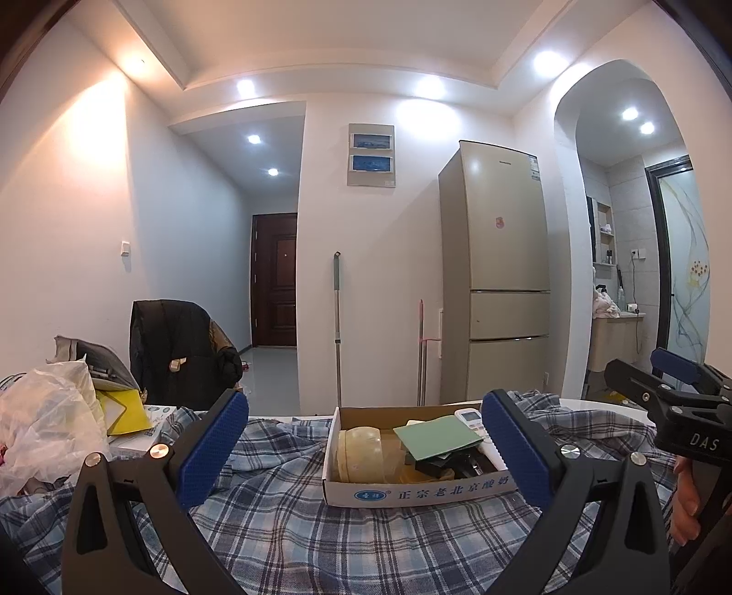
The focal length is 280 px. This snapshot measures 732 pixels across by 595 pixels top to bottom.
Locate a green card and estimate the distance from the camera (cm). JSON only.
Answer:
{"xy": [436, 436], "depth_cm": 31.4}

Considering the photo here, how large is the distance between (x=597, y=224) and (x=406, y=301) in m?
2.02

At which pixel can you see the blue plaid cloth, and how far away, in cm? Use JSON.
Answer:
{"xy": [320, 539], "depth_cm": 19.3}

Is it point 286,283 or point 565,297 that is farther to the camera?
point 286,283

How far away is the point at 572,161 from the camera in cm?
135.3

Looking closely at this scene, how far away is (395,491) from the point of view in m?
0.23

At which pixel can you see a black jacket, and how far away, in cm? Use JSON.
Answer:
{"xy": [179, 350], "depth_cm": 120.4}

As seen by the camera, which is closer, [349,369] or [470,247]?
[470,247]

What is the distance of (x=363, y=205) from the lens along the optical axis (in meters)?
1.73

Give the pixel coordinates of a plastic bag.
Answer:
(41, 425)

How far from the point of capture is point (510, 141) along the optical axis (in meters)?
1.76

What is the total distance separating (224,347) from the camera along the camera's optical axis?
4.422 feet

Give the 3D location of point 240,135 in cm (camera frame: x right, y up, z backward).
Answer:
(-121.1, 167.4, -214.2)

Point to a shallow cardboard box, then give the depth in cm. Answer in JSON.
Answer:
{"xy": [414, 492], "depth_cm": 23.6}

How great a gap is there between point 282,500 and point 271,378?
9.239 feet

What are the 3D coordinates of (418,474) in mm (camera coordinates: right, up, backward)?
(61, -189, -278)

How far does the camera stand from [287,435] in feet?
1.18

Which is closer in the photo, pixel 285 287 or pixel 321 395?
pixel 321 395

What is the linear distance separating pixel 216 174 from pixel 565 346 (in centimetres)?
379.3

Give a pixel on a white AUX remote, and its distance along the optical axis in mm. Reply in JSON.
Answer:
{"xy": [471, 419], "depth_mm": 352}

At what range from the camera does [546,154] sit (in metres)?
1.46

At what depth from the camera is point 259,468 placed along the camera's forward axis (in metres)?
0.29

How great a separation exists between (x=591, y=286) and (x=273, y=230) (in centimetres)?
423.3
